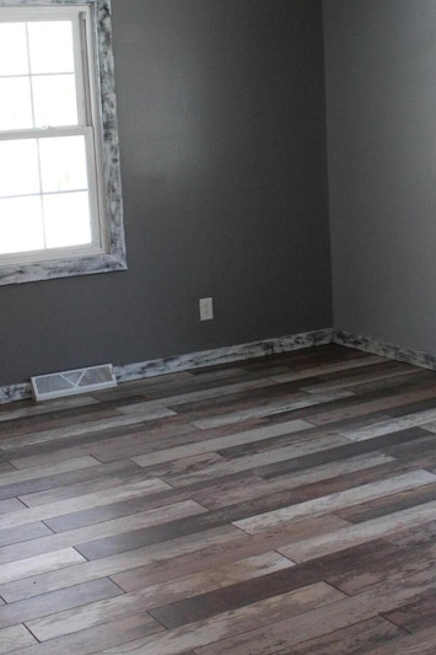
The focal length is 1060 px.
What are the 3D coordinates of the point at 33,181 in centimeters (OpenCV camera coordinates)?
(-101, -80, 586)

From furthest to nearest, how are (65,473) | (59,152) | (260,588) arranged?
(59,152) → (65,473) → (260,588)

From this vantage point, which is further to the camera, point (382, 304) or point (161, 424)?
point (382, 304)

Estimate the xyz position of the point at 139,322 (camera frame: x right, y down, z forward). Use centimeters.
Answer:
(-46, -3, 621)

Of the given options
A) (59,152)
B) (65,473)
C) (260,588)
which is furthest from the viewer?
(59,152)

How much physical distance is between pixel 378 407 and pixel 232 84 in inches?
84.5

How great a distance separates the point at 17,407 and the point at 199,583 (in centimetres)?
246

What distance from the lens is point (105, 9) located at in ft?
19.1

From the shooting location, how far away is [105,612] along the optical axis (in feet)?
11.4

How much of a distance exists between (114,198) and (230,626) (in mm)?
3203

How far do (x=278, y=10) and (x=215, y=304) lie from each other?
5.92ft

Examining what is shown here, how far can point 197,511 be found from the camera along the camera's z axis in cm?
426

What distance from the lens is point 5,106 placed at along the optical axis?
5712 mm

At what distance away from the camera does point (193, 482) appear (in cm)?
458

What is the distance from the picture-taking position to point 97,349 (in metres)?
6.13

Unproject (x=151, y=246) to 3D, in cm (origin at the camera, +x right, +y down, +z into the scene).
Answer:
(-38, -47, 617)

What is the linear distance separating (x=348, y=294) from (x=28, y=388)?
6.83 feet

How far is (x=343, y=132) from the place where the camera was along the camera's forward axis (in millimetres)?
6487

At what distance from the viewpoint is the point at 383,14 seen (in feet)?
19.7

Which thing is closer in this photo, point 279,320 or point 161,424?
point 161,424

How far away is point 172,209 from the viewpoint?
620cm

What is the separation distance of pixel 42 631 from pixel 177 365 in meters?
3.06

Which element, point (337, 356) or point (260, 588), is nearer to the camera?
point (260, 588)
